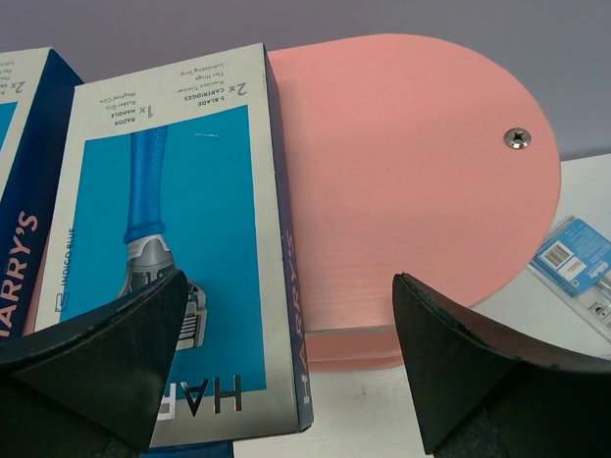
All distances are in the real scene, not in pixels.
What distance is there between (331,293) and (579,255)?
462 millimetres

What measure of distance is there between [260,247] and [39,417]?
0.10 m

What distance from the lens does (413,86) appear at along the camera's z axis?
0.22 metres

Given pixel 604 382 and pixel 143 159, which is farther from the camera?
pixel 143 159

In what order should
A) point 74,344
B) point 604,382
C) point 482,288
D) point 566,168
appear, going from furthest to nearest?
point 566,168 → point 482,288 → point 74,344 → point 604,382

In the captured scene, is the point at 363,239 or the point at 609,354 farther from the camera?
the point at 609,354

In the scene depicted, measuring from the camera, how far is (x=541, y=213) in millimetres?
181

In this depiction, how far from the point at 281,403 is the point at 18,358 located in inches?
3.51

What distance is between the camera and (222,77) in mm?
201

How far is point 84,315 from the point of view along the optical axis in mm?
98

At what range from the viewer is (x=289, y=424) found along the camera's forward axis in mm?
132

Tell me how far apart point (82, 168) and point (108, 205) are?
3.0 cm

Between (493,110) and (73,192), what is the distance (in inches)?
8.67

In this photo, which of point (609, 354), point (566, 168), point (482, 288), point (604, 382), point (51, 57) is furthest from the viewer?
point (566, 168)

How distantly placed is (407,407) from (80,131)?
461 millimetres

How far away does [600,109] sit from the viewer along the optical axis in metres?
0.47

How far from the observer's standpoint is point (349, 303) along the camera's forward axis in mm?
178

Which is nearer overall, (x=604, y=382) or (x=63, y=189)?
(x=604, y=382)

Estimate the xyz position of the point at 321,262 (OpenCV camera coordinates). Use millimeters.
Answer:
(8, 16, 187)

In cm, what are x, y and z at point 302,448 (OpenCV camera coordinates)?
(-0.4, 27.7, 47.9)

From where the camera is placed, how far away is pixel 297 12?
307mm

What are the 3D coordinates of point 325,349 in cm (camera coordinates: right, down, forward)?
(1.7, 10.6, 33.6)

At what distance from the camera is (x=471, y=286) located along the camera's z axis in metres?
0.17
